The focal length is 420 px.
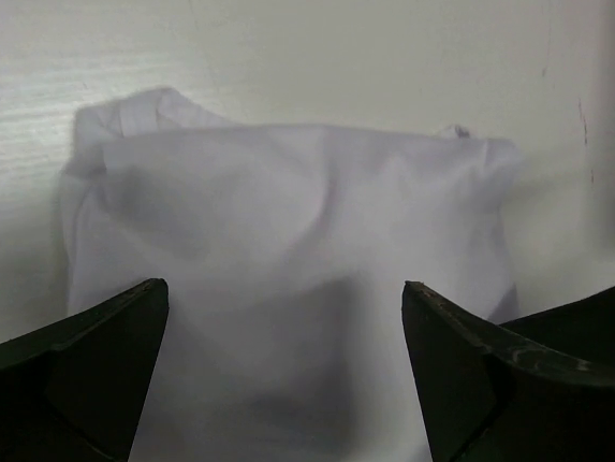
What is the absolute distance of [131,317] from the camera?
0.118 metres

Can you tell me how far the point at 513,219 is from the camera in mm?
300

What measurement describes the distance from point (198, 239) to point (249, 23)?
0.334ft

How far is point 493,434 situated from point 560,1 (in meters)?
0.328

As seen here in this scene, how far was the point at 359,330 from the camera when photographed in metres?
0.239

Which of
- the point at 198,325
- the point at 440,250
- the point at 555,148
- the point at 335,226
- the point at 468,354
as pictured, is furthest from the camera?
the point at 555,148

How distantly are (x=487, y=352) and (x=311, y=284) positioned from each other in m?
0.142

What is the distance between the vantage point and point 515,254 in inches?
12.00

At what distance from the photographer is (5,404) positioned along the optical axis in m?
0.068

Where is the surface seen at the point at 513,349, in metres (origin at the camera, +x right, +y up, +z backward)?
(0.042, -0.024, -0.085)

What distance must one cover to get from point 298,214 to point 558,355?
14.5 cm

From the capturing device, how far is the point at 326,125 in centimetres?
21.7

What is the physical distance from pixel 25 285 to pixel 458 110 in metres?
0.248

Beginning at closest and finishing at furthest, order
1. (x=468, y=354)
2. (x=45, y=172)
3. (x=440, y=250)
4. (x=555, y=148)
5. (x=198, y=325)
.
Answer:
(x=468, y=354)
(x=45, y=172)
(x=198, y=325)
(x=440, y=250)
(x=555, y=148)

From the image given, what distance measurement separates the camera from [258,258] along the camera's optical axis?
20.4 cm

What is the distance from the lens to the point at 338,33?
218 millimetres

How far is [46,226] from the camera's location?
163 mm

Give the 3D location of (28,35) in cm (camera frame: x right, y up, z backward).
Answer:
(-10.4, 7.2, -15.5)

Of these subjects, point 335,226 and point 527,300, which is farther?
point 527,300

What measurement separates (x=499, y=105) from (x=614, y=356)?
0.164 metres

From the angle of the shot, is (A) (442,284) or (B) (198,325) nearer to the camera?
(B) (198,325)

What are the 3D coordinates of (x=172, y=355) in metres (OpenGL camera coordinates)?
(-0.062, -0.057, -0.189)
